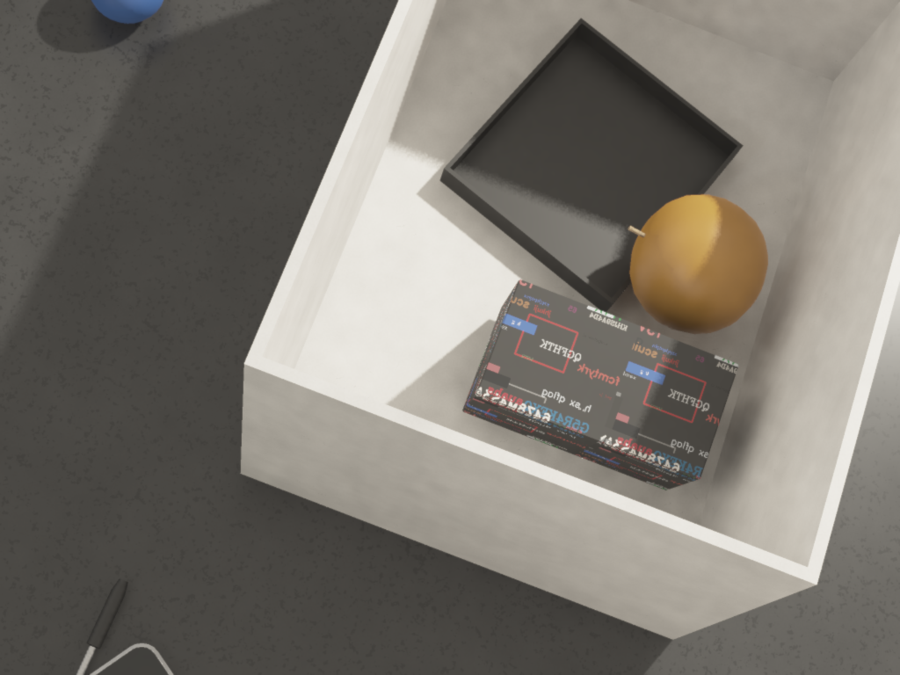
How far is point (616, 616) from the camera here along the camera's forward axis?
0.846 m

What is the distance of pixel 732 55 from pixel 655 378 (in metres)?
0.265

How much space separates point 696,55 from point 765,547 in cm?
36.9

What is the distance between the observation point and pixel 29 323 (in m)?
0.853

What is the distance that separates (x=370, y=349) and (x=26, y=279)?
0.654 ft

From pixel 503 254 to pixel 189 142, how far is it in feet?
0.649

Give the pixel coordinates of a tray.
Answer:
(587, 161)

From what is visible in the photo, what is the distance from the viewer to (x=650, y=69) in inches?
37.52

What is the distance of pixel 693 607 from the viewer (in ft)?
2.499

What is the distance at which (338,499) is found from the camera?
2.683ft

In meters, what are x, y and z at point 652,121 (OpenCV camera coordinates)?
(0.126, -0.134, 0.939)

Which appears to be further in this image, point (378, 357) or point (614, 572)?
point (378, 357)

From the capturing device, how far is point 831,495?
655 millimetres

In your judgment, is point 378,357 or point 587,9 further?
point 587,9

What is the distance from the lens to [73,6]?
91.4 cm

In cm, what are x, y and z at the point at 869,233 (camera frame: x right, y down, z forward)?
(20.8, -5.2, 74.9)

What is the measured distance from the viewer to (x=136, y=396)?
0.849m

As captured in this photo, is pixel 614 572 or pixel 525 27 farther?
pixel 525 27
